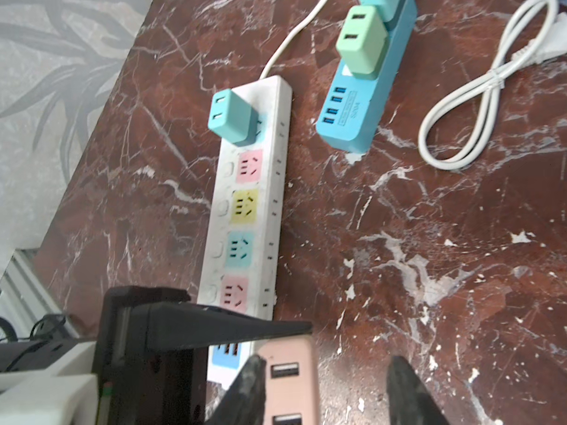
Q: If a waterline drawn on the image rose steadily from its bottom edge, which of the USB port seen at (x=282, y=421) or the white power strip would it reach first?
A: the USB port
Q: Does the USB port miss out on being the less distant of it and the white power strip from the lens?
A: no
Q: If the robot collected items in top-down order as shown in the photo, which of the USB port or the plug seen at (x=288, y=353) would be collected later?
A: the USB port
